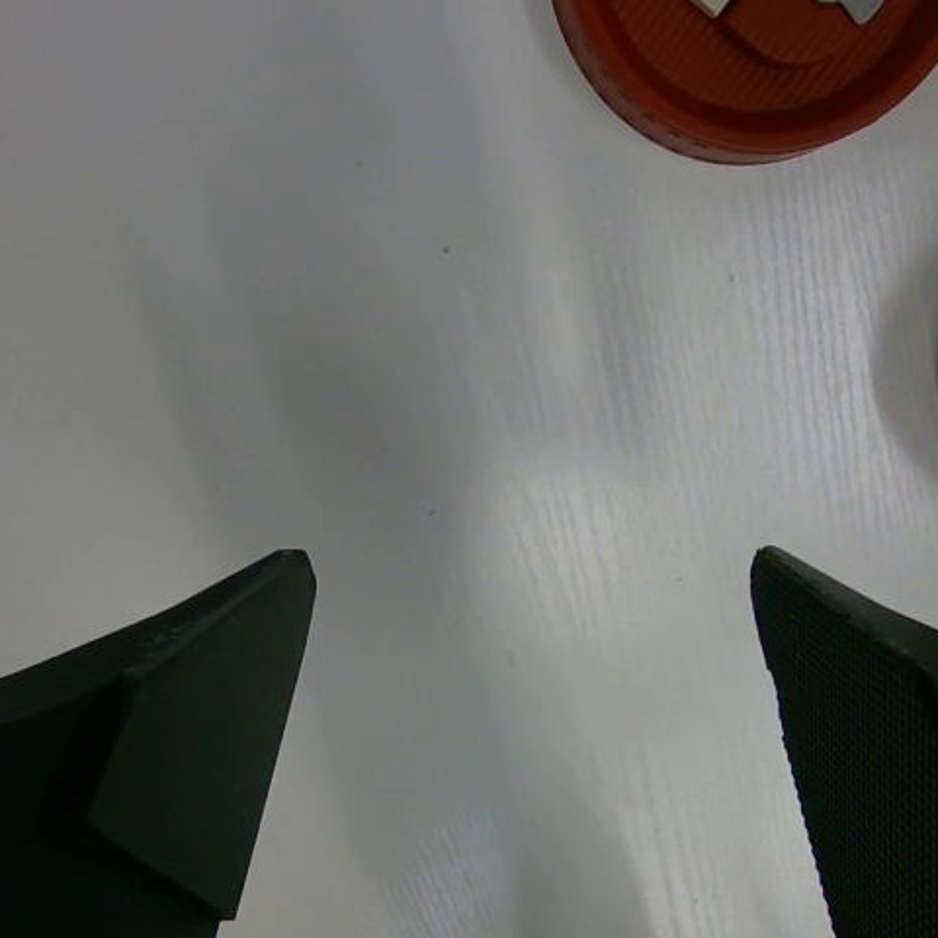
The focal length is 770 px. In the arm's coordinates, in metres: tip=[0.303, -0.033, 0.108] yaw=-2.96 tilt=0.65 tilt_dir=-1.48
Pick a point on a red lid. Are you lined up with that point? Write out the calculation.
Red lid: at (772, 79)
Where the gripper would land if lowered straight down: (508, 466)
Gap right in the image ≈ 0.073 m
Gap up in the image ≈ 0.110 m
Image right, in the arm's axes = (cos(yaw), sin(yaw)) = (cos(-2.96), sin(-2.96)) = (-0.984, -0.181)
Image up, in the arm's axes = (-sin(yaw), cos(yaw)) = (0.181, -0.984)
Move = gap right * image right + gap up * image up = 0.073 * (-0.984, -0.181) + 0.110 * (0.181, -0.984) = (-0.052, -0.121) m
Target = tip + move = (0.303, -0.033) + (-0.052, -0.121) = (0.251, -0.154) m
Length of the move = sqrt((-0.052)^2 + (-0.121)^2) = 0.132 m
Lined up (within 0.02 m)? 0.132 >= 0.02, so no
